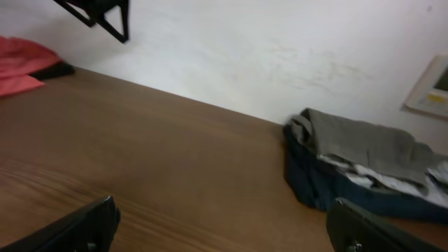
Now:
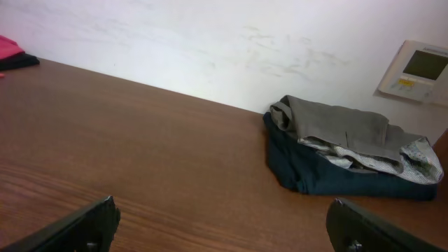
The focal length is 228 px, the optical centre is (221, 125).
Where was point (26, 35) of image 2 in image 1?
[64, 46]
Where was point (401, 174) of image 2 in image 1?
[426, 197]
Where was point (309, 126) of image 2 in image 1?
[329, 143]
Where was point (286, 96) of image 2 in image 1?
[307, 110]
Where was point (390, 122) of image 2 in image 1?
[416, 140]
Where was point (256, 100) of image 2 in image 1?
[276, 111]
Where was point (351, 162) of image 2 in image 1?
[371, 182]
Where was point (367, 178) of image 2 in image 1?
[389, 198]
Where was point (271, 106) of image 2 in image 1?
[292, 120]
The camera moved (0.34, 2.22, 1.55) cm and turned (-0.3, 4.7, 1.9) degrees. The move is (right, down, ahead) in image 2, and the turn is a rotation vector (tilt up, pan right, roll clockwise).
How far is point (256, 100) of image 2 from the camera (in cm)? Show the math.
Match in image 1: (276, 111)
Lens distortion: small
Without the rotation = (276, 111) rotated by (0.3, -4.7, -1.9) degrees = (256, 109)
Disparity in y = 109 − 100 = 9 px, too small to triangulate
Depth by eye ≈ 61.7 cm
